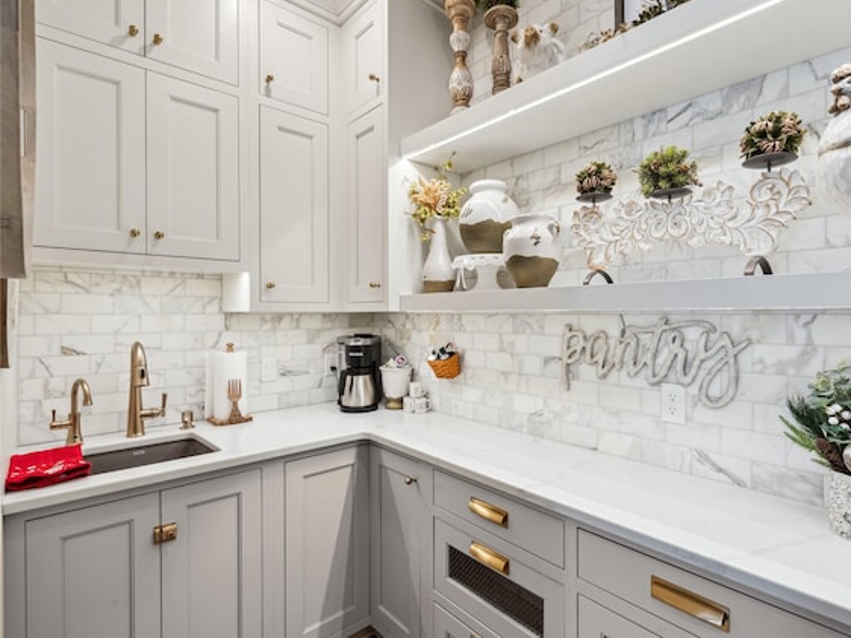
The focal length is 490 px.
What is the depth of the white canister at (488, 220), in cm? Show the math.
Opposite edges: (488, 179), (488, 253)
Actual size ≈ 30.2 cm
Apparent size = 253 − 179 = 74 px
Distance = focal length × actual size / apparent size = 490 × 30.2 / 74 = 200.0 cm
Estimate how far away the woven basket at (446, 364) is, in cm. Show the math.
Opposite edges: (427, 363), (461, 363)
Actual size ≈ 16.2 cm
Apparent size = 461 − 427 = 34 px
Distance = focal length × actual size / apparent size = 490 × 16.2 / 34 = 233.5 cm
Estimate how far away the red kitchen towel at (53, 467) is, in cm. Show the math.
Opposite edges: (5, 478), (90, 463)
Actual size ≈ 27.1 cm
Apparent size = √((90 − 5)² + (478 − 463)²) = 86 px
Distance = focal length × actual size / apparent size = 490 × 27.1 / 86 = 154.4 cm
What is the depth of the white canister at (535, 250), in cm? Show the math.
Opposite edges: (531, 213), (531, 288)
Actual size ≈ 25.9 cm
Apparent size = 288 − 213 = 75 px
Distance = focal length × actual size / apparent size = 490 × 25.9 / 75 = 169.2 cm
